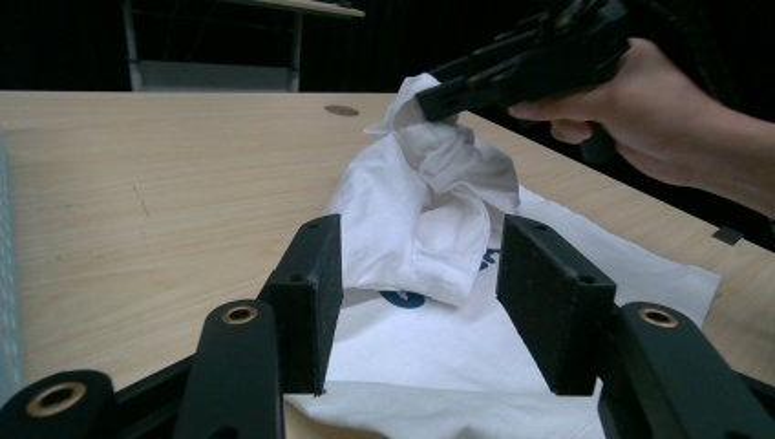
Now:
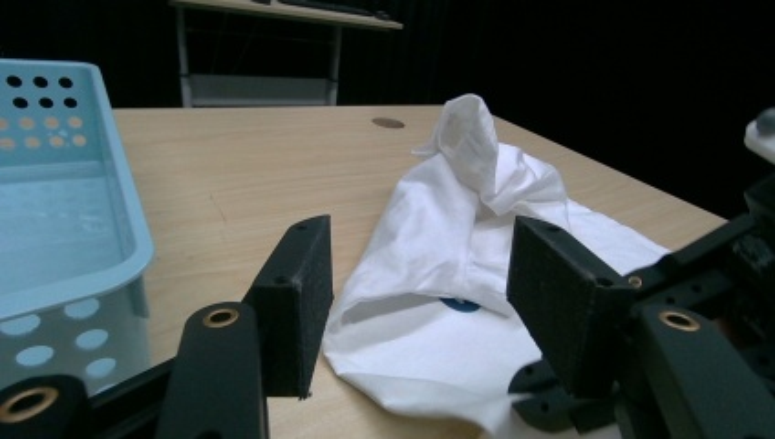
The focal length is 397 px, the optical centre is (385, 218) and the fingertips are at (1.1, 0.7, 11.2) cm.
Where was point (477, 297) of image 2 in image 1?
[425, 288]
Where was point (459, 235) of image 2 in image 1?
[406, 221]
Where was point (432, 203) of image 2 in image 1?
[379, 187]
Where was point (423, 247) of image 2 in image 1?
[366, 237]
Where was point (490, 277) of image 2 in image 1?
[438, 266]
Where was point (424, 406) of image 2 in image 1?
[353, 417]
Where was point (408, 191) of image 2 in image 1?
[354, 172]
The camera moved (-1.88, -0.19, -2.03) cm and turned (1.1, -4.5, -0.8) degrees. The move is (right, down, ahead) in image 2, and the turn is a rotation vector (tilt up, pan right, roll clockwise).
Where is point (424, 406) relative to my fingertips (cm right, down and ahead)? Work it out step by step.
Same point in image 1: (353, 417)
Lens distortion: small
With the camera's turn undone = (353, 417) rotated by (-1.1, 4.5, 0.8) degrees = (381, 426)
Shift in x = 381 − 424 = -43 px
Pixels from centre = 381 − 385 = -4 px
Depth = (focal length × move right − pixels from centre × move ahead) / shift = (397 × (-1.88) − (-4) × (-2.03)) / (-43) = (-746.36 − 8.12) / (-43) = -754.48 / (-43) = 17.5 cm
Right of the camera = (x − centre x) × depth / focal length = (424 − 385) × 17.5 / 397 = 1.7 cm
Down from the camera = (y − centre y) × depth / focal length = (406 − 218) × 17.5 / 397 = 8.3 cm
From the fingertips = (right, down, depth) − fingertips = (1.7, 8.3, 17.5) − (1.1, 0.7, 11.2) = (0.6, 7.6, 6.3) cm
Between the fingers? no
